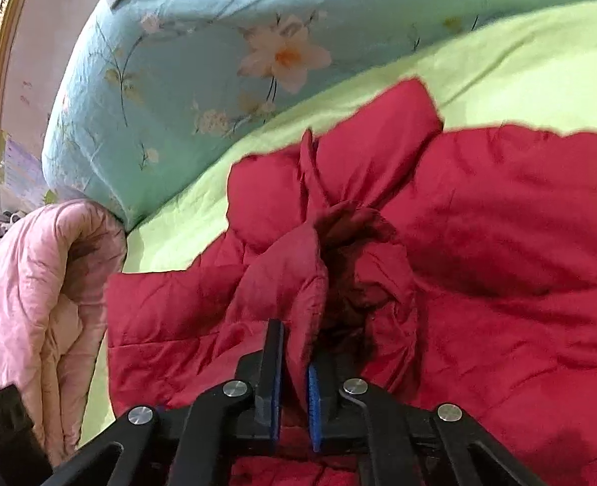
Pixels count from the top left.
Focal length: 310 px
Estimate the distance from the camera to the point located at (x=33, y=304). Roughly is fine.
439 mm
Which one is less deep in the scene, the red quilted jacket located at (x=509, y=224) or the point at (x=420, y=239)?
The red quilted jacket located at (x=509, y=224)
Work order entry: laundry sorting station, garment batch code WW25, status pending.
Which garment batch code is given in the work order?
The garment batch code is WW25.
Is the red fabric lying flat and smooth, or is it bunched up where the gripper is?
It is bunched up and creased at the gripper.
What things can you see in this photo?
Red padded jacket, floral pillow, pink quilted fabric, light green sheet, black gripper
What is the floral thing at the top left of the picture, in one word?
Pillow
